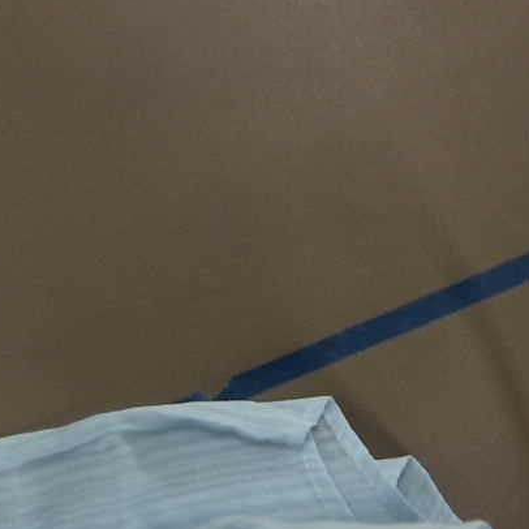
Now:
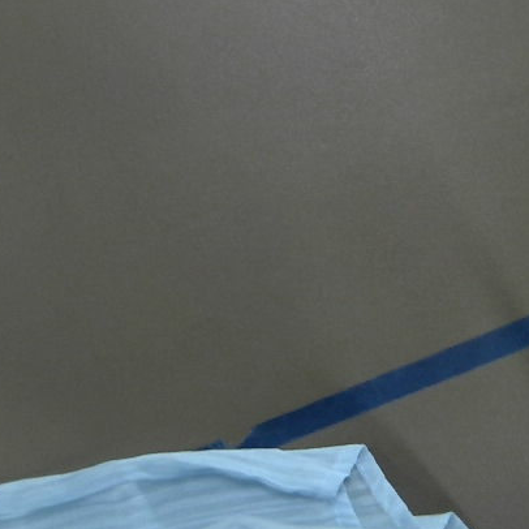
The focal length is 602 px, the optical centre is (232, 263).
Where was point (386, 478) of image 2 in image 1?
[350, 426]
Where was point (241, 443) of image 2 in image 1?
[218, 394]
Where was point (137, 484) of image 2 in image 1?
[122, 434]
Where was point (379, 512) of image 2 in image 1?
[343, 456]
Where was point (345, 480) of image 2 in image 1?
[313, 428]
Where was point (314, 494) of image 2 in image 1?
[284, 441]
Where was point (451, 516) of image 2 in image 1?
[409, 459]
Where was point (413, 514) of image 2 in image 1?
[374, 457]
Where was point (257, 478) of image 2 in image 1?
[232, 428]
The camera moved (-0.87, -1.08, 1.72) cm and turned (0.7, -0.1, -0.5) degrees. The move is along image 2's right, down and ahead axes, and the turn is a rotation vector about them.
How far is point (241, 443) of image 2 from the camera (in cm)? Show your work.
Match in image 1: (218, 394)
Lens distortion: small
Without the rotation = (218, 394) rotated by (-0.7, 0.1, 0.5) degrees = (218, 402)
Shift in y = 402 - 443 = -41 px
Pixels from centre = 402 - 263 = 139 px
Depth = (focal length · move down - pixels from centre · move ahead) / shift = (602 · (-1.08) - 139 · 1.72) / (-41) = (-650.16 - 239.08) / (-41) = -889.24 / (-41) = 21.7 cm
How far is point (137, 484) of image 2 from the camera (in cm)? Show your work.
Match in image 1: (122, 434)
Lens distortion: small
Without the rotation = (122, 434) rotated by (-0.7, 0.1, 0.5) degrees = (121, 441)
Shift in y = 441 - 484 = -43 px
Pixels from centre = 441 - 263 = 178 px
Depth = (focal length · move down - pixels from centre · move ahead) / shift = (602 · (-1.08) - 178 · 1.72) / (-43) = (-650.16 - 306.16) / (-43) = -956.32 / (-43) = 22.2 cm
